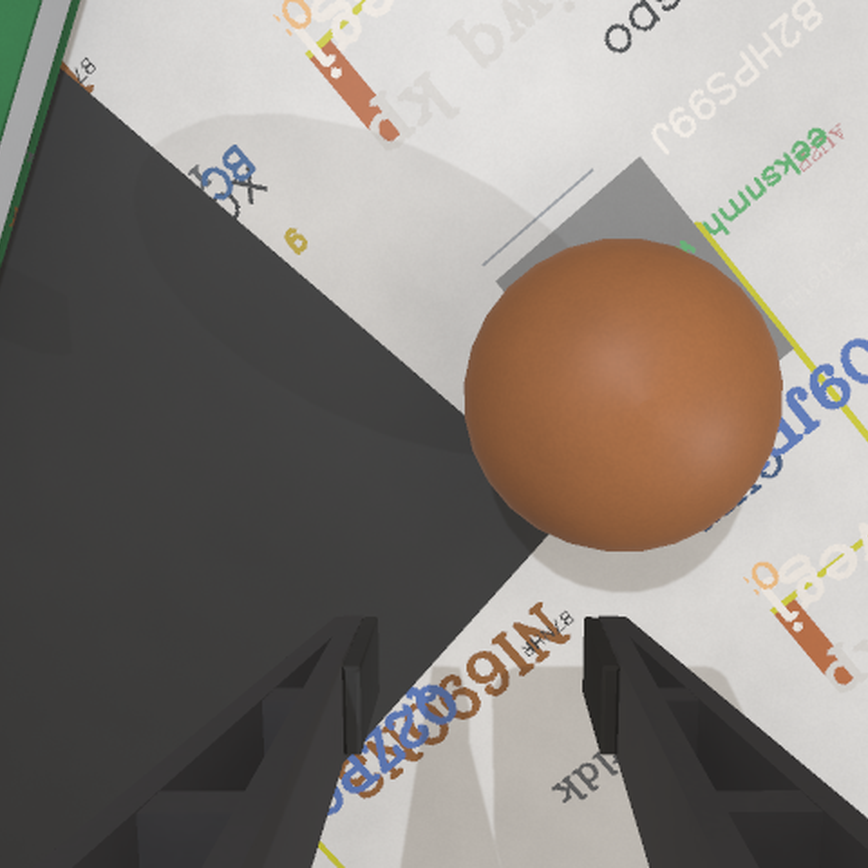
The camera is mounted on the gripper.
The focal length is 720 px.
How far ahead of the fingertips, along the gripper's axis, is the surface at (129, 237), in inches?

Roughly 3.2in

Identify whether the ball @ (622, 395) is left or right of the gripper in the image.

Right

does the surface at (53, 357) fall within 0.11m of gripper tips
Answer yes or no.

No

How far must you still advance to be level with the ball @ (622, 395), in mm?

Roughly 13mm

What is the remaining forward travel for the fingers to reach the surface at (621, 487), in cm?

Roughly 1.6cm

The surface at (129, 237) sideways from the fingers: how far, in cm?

9.0cm to the left

